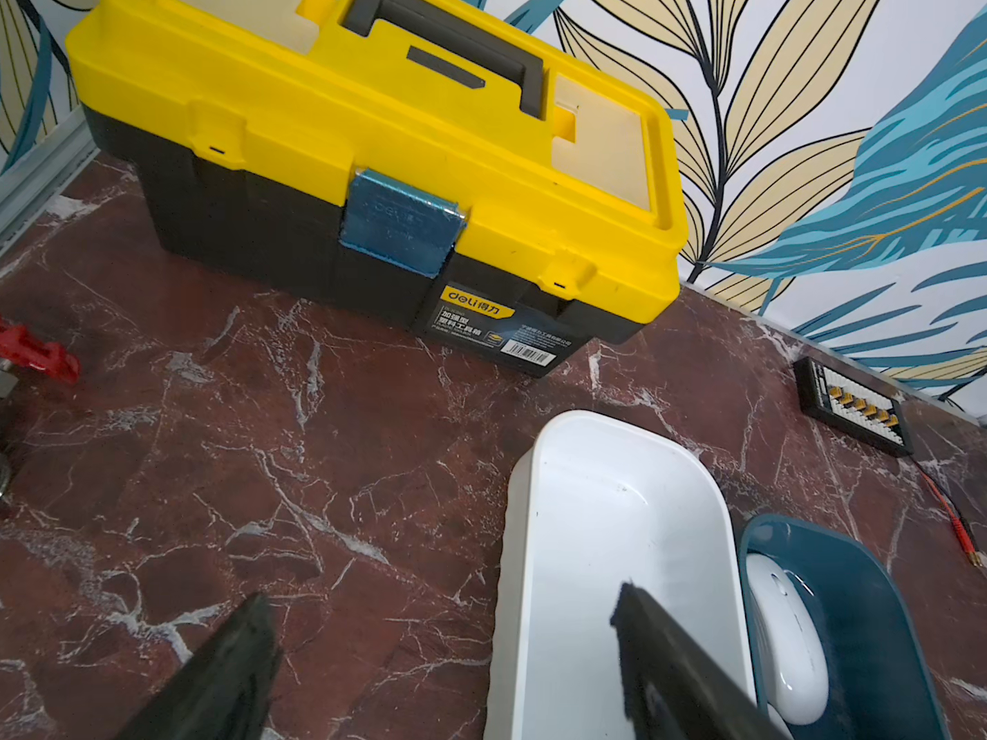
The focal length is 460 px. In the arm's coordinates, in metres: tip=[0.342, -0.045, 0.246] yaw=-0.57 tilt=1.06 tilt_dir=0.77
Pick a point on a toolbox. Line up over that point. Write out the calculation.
Toolbox: at (374, 153)
Where the gripper would land: (299, 632)
Offset right in the image ≈ -0.014 m (measured in the arm's xy plane; from this camera angle, the point appears right of the landing spot)
Offset up in the image ≈ 0.203 m
Image right, in the arm's axes = (cos(yaw), sin(yaw)) = (cos(-0.57), sin(-0.57)) = (0.842, -0.540)
Image up, in the arm's axes = (-sin(yaw), cos(yaw)) = (0.540, 0.842)
Move = offset right × image right + offset up × image up = -0.014 × (0.842, -0.540) + 0.203 × (0.540, 0.842) = (0.098, 0.178) m
New position = tip + move = (0.342, -0.045) + (0.098, 0.178) = (0.440, 0.133) m
Distance to move = √(0.098² + 0.178²) = 0.203 m
Already lined up (within 0.02 m)? 0.203 ≥ 0.02, so no
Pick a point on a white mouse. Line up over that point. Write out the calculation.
White mouse: at (794, 665)
Where the gripper would land: (299, 632)
Offset right in the image ≈ 0.361 m
Offset up in the image ≈ -0.019 m
Image right, in the arm's axes = (cos(yaw), sin(yaw)) = (cos(-0.57), sin(-0.57)) = (0.842, -0.540)
Image up, in the arm's axes = (-sin(yaw), cos(yaw)) = (0.540, 0.842)
Move = offset right × image right + offset up × image up = 0.361 × (0.842, -0.540) + (-0.019) × (0.540, 0.842) = (0.294, -0.211) m
New position = tip + move = (0.342, -0.045) + (0.294, -0.211) = (0.636, -0.256) m
Distance to move = √(0.294² + (-0.211)²) = 0.362 m
Already lined up (within 0.02 m)? 0.362 ≥ 0.02, so no
